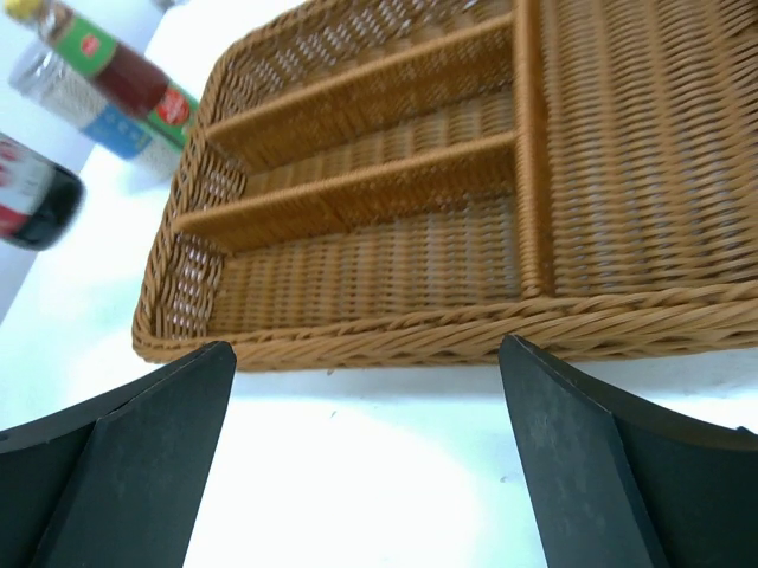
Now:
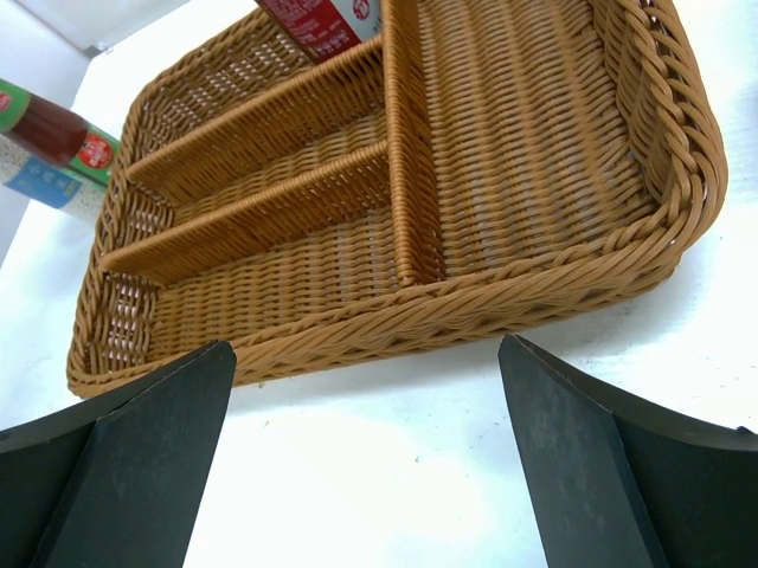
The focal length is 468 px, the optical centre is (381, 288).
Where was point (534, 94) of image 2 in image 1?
[676, 98]
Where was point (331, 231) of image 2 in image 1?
[422, 220]
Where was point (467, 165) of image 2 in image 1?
[587, 167]
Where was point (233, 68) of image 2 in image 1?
[327, 33]
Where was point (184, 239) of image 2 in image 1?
[265, 210]
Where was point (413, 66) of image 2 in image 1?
[538, 53]
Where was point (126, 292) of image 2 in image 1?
[194, 256]
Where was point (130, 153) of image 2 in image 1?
[211, 112]
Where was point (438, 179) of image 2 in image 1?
[552, 179]
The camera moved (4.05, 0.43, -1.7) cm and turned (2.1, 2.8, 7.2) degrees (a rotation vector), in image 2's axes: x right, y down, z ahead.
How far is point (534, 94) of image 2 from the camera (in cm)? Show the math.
Match in image 1: (676, 98)
Lens distortion: small
Corrected for the turn = (676, 98) rotated by (-2.1, -2.8, -7.2) degrees = (617, 90)
Disparity in x = 617 - 534 = 83 px
Pixels from centre = 617 - 381 = 236 px
Depth = (focal length * move right - pixels from centre * move ahead) / disparity = (468 * 4.05 - 236 * (-1.7)) / 83 = (1895.4 - (-401.2)) / 83 = 2296.6 / 83 = 27.7 cm
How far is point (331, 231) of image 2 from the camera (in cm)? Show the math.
Match in image 1: (422, 220)
Lens distortion: small
Corrected for the turn = (422, 220) rotated by (-2.1, -2.8, -7.2) degrees = (391, 234)
Disparity in x = 391 - 331 = 60 px
Pixels from centre = 391 - 381 = 10 px
Depth = (focal length * move right - pixels from centre * move ahead) / disparity = (468 * 4.05 - 10 * (-1.7)) / 60 = (1895.4 - (-17)) / 60 = 1912.4 / 60 = 31.9 cm
